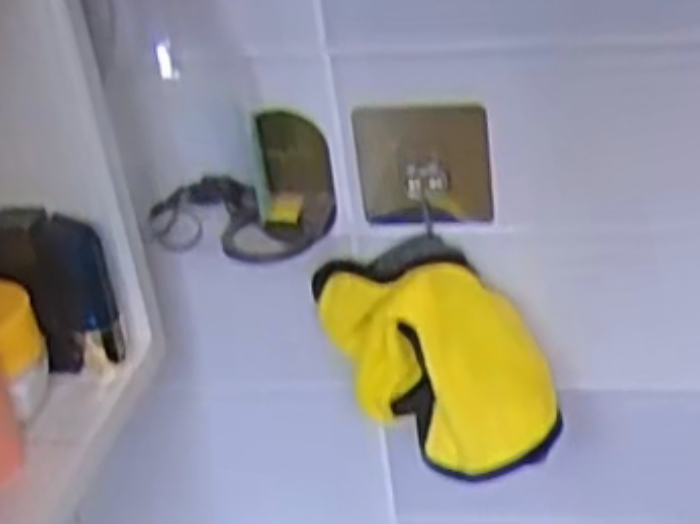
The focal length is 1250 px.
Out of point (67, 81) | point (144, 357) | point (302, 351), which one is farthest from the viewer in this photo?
point (302, 351)

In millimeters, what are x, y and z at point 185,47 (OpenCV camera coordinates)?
(-79, -103, 608)

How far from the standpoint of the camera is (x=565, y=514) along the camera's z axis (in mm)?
765

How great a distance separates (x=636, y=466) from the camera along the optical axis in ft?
2.406

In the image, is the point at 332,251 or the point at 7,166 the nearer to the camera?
the point at 7,166

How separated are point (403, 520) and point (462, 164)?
25.5 cm

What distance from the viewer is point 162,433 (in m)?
0.787

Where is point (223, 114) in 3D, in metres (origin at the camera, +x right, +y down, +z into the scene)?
(-0.064, -0.075, 0.642)

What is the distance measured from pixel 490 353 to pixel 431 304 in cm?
4.8

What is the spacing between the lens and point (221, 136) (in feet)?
2.122

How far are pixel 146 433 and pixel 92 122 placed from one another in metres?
0.257

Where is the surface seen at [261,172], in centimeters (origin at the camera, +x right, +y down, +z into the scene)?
(-4.6, -4.7, 66.0)

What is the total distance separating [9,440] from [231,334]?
0.200 metres

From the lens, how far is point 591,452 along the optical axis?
2.399ft

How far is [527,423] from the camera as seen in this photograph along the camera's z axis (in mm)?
664

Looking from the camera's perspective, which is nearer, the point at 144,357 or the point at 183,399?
the point at 144,357

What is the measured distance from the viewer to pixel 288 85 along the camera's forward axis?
0.643 m

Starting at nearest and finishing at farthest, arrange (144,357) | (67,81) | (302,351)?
(67,81), (144,357), (302,351)

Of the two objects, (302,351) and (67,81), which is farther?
(302,351)

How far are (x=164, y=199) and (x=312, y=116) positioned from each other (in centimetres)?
8.9

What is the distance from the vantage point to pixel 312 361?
2.455 feet

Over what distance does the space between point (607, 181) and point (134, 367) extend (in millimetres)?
263

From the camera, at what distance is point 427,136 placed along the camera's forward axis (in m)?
0.658
